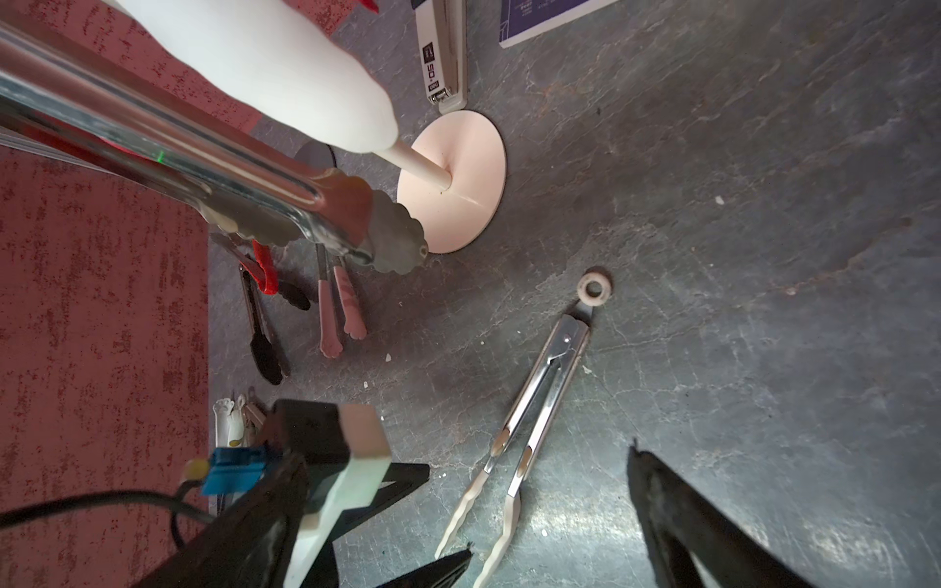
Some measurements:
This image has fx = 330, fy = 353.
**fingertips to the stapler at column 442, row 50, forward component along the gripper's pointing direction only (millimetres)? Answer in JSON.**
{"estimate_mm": 318}

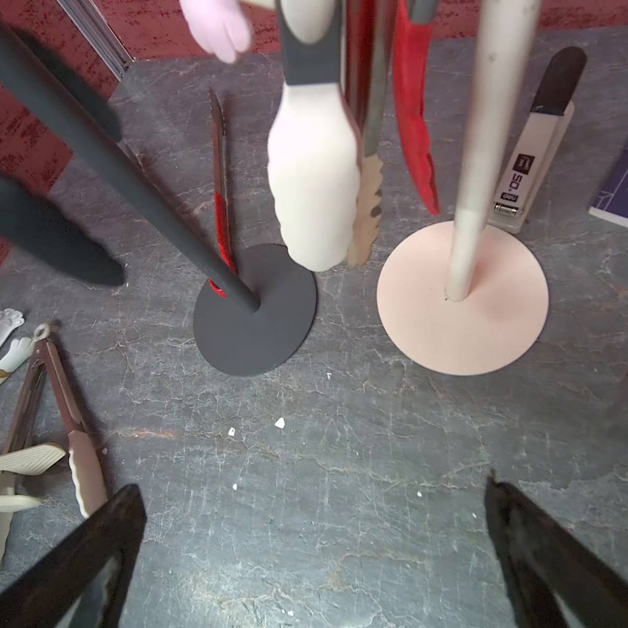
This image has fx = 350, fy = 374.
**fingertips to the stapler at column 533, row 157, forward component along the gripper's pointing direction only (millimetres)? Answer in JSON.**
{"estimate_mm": 260}

